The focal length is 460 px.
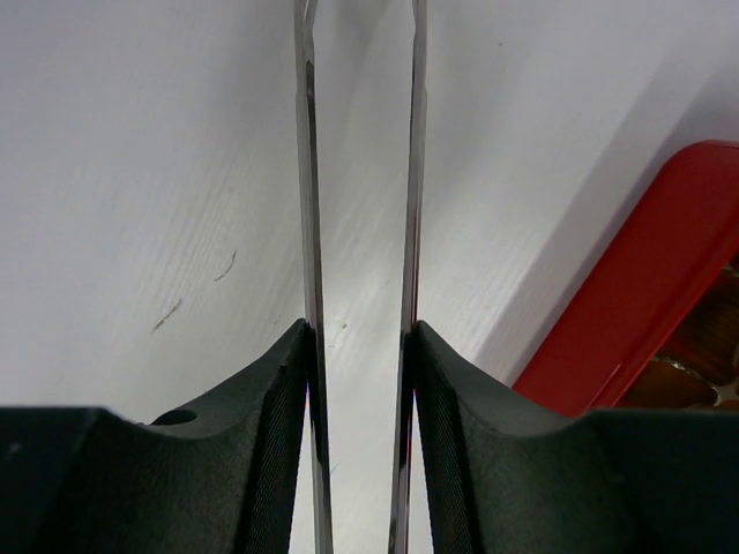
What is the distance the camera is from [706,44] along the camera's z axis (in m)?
0.18

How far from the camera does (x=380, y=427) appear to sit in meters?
0.25

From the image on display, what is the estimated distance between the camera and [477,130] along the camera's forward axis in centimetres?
19.5

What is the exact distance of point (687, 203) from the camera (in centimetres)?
17.6

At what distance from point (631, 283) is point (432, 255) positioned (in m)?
0.09

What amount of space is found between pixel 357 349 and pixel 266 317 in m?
0.05

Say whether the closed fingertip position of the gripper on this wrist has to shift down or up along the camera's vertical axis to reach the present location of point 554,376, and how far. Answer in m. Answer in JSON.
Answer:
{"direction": "down", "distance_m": 0.027}

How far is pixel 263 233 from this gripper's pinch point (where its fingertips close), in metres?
0.09

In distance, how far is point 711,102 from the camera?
0.627ft

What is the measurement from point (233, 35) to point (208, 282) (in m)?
0.11

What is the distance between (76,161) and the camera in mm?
200

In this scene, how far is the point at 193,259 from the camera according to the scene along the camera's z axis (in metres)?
0.22

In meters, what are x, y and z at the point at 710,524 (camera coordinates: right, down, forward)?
(0.023, 0.016, 0.030)

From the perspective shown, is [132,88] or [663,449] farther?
[132,88]

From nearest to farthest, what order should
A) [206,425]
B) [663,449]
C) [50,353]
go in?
[663,449] → [206,425] → [50,353]

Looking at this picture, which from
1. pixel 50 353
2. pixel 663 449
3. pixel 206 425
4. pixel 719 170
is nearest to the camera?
pixel 663 449

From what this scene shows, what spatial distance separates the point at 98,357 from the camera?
0.23 metres

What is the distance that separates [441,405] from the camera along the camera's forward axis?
92 mm

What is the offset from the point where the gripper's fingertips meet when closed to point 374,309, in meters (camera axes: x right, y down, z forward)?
(0.005, -0.003, 0.075)

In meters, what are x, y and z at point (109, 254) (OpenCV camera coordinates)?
(-0.125, -0.012, 0.215)

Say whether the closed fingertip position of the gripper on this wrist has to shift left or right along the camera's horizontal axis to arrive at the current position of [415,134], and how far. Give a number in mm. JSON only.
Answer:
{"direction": "right", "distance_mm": 23}

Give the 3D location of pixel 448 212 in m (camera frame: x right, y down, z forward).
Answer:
(0.036, -0.030, 0.208)

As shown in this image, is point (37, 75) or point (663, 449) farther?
point (37, 75)

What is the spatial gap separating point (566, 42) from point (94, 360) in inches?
10.62

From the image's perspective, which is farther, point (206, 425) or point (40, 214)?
point (40, 214)

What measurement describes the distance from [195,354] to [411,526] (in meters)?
0.17

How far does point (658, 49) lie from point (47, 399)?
0.34 m
